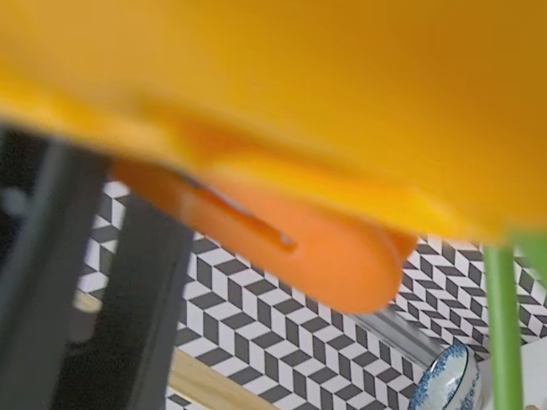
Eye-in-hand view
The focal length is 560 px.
How much distance lies between the surface at (465, 334) and the surface at (2, 190), point to point?
A) 45.2 centimeters
B) 29.7 centimeters
C) 105.1 centimeters
D) 69.0 centimeters
-> D)
Depth of the surface at (25, 303) from the viewer?
A) 11.6 centimeters
B) 5.1 centimeters
C) 7.7 centimeters
D) 17.5 centimeters
-> C)
What is the distance between the surface at (360, 405) and the surface at (386, 382), measured point to point?
A) 5.3 centimeters
B) 8.9 centimeters
-> A)
How far is the surface at (25, 303) located from the surface at (37, 310)? I need it in centimeters.
-> 0.2 centimeters
The surface at (37, 310) vs the surface at (386, 382), which is nearer the lens?
A) the surface at (37, 310)
B) the surface at (386, 382)
-> A)
